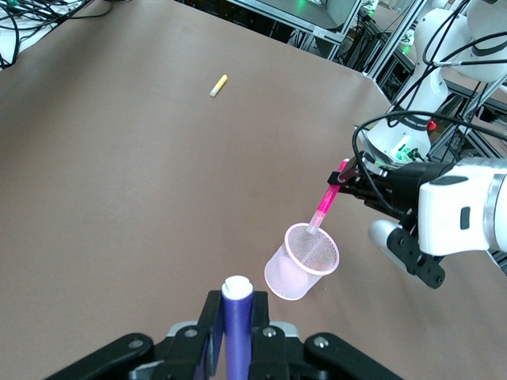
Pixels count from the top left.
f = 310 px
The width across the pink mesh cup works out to 7.7 cm.
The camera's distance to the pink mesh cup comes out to 50.0 cm.
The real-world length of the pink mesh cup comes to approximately 12.3 cm.
